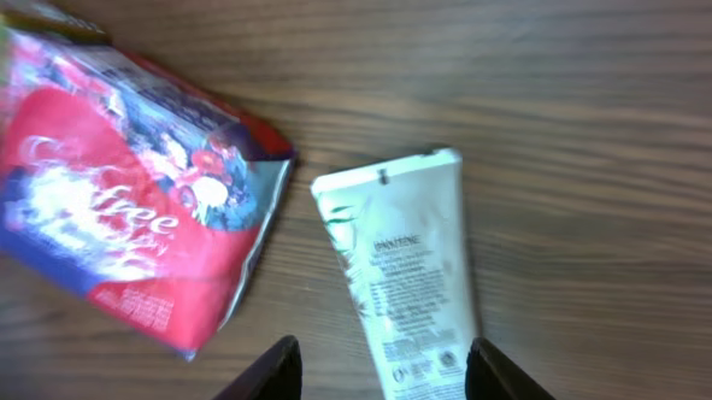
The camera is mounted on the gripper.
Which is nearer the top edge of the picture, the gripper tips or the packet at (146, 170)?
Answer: the packet at (146, 170)
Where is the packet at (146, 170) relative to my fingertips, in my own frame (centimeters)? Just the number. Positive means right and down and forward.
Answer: -10.4, -1.8, +9.0
